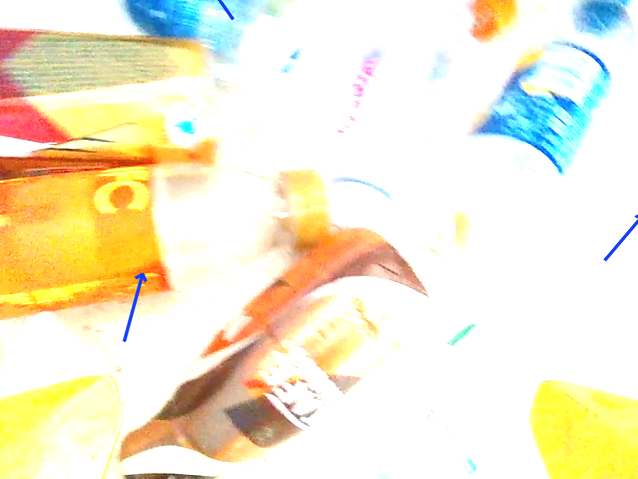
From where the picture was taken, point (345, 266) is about 16.6 centimeters away.
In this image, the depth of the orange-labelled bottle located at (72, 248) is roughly 15.8 centimeters.
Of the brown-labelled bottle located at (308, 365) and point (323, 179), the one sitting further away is point (323, 179).
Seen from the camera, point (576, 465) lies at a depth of 7.7 centimeters.
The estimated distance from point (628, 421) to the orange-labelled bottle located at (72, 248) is 17.3 centimeters.
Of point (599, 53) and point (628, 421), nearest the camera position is point (628, 421).
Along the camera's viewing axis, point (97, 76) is 17.3 centimeters out.
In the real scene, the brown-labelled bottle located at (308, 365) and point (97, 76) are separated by 14.6 centimeters, point to point.
